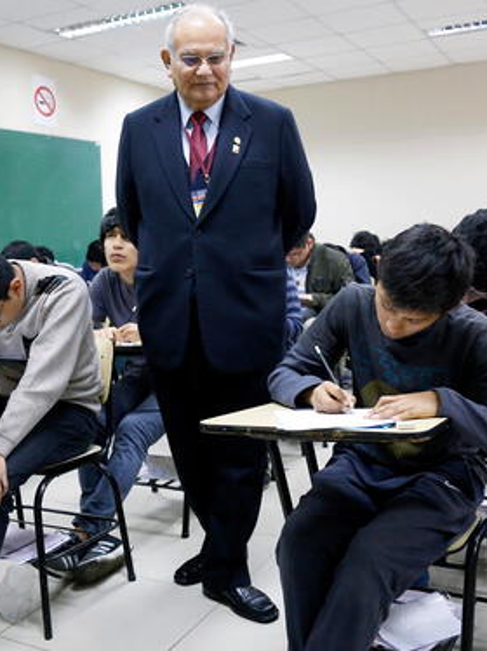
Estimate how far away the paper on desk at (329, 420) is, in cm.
131.1
